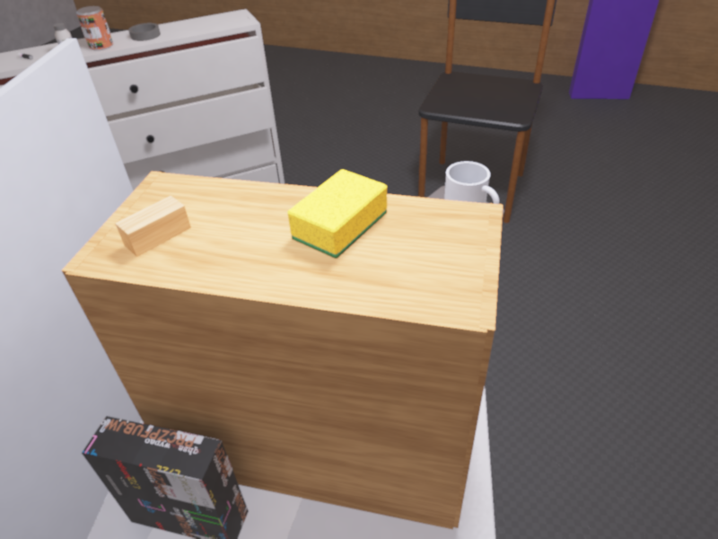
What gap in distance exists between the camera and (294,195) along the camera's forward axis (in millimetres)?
717

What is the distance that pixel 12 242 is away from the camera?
1015 mm

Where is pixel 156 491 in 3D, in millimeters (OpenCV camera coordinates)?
(-271, 297, 745)

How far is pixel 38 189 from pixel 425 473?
0.894m

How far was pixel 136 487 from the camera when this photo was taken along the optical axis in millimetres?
752

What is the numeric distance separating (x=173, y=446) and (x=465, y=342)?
1.358 feet

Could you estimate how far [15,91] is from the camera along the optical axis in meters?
1.008

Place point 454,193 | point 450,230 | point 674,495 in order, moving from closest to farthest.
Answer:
1. point 450,230
2. point 454,193
3. point 674,495

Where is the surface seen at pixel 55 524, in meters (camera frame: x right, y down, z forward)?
(-0.640, 0.536, 1.173)

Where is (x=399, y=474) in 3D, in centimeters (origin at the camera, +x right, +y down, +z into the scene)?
(5.5, 27.8, 75.5)

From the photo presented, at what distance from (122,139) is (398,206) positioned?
1.433 meters

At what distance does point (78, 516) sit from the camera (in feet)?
4.118

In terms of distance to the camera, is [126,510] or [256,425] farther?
[126,510]

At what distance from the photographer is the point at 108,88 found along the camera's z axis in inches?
67.32

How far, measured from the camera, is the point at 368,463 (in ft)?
2.476

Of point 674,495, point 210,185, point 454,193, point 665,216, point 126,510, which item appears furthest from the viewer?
point 665,216

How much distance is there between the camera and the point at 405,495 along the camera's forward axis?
0.791 metres

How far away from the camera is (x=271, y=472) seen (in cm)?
83.9

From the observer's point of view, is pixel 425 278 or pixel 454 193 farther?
pixel 454 193

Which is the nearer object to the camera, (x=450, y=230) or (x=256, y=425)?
(x=450, y=230)

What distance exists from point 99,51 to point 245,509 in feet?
4.875

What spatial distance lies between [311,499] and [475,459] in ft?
0.889

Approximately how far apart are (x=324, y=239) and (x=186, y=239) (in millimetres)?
173
